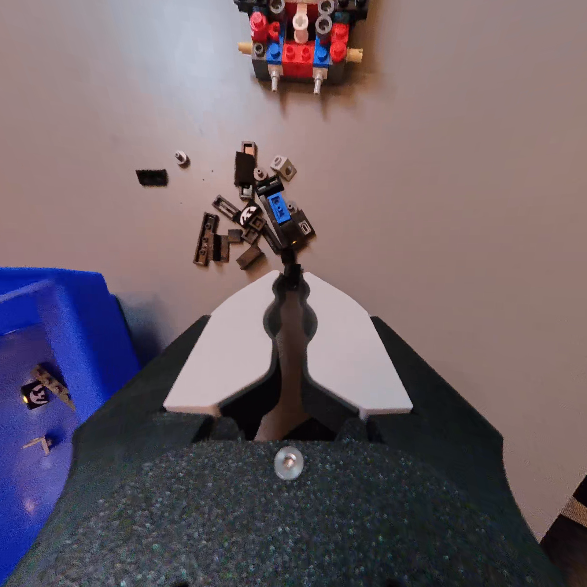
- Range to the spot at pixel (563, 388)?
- 5.6 inches
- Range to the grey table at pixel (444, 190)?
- 5.5 inches
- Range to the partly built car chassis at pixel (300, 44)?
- 5.1 inches
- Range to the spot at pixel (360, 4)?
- 4.4 inches
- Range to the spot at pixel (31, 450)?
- 6.6 inches
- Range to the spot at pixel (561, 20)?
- 5.0 inches
